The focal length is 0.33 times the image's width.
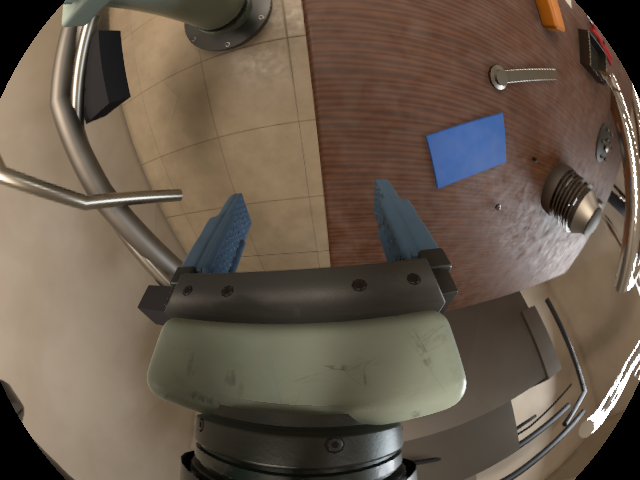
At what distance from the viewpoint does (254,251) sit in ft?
5.323

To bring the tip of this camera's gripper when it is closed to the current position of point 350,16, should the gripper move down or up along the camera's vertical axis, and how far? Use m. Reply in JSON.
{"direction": "up", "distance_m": 0.338}

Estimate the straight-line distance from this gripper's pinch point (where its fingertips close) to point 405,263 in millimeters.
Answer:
99

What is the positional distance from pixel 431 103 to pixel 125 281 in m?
1.652

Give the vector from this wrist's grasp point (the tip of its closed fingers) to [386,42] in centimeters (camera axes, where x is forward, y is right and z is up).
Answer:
(8.1, 12.0, 30.5)

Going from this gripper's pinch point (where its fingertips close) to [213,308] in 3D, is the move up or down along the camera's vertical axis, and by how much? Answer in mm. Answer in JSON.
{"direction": "down", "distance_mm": 50}

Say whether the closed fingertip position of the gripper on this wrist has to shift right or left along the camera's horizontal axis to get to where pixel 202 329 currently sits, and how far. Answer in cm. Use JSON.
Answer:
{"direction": "left", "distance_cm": 2.7}

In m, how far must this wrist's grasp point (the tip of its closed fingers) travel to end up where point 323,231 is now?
1.347

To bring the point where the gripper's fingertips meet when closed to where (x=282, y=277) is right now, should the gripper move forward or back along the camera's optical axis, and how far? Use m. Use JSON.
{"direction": "back", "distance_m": 0.083}

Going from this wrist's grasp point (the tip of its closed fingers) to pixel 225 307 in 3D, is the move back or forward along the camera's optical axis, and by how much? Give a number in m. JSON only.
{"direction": "back", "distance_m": 0.091}

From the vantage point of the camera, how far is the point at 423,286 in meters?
0.059

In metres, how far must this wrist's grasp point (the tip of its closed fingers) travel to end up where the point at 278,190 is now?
1.189

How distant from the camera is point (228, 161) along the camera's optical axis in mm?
1133

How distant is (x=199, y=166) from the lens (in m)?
1.136

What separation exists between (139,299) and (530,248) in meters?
2.163

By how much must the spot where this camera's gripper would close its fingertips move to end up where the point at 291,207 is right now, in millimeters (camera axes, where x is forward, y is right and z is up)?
(1212, -179, 185)

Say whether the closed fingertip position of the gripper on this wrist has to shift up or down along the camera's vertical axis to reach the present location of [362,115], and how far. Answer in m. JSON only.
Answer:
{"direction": "up", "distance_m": 0.194}

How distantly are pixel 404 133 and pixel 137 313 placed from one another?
1659mm

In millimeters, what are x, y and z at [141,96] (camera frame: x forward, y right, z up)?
(757, -1122, 902)

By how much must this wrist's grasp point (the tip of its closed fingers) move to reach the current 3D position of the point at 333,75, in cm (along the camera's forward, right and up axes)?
(12.8, 3.1, 24.9)
